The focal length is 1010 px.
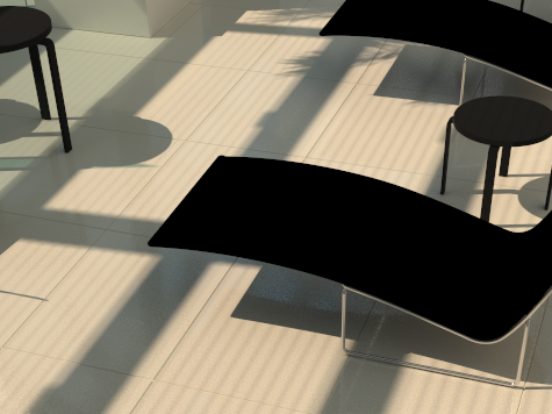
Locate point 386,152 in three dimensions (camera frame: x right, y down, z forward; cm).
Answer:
(69, -32, 653)

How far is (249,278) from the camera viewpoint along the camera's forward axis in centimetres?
538

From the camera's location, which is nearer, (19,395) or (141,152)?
(19,395)

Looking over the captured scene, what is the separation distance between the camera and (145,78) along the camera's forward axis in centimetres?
761

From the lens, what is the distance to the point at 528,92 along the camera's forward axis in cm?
721

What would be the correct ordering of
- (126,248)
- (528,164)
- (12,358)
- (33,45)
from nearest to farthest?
(12,358), (126,248), (528,164), (33,45)

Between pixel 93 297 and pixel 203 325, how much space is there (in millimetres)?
647

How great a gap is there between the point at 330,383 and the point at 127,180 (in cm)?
227

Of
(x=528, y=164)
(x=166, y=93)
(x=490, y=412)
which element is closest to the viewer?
(x=490, y=412)

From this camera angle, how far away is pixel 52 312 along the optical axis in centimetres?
516

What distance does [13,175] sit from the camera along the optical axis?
6429 mm

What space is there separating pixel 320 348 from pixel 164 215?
1.53 m

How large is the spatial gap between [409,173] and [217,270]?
1495 millimetres

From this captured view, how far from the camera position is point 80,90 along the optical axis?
747cm

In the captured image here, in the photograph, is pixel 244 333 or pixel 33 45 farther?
pixel 33 45

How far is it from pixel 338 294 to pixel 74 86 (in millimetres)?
3173

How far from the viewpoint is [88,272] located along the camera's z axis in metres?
5.47

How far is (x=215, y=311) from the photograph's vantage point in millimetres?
5136

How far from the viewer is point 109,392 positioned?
4.61 metres

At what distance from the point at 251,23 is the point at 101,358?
4252 millimetres

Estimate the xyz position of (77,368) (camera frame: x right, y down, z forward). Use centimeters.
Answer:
(-95, 76, 477)

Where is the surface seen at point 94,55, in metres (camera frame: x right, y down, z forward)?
(-1.38, -1.12, 8.00)

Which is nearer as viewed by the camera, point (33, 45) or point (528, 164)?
point (528, 164)
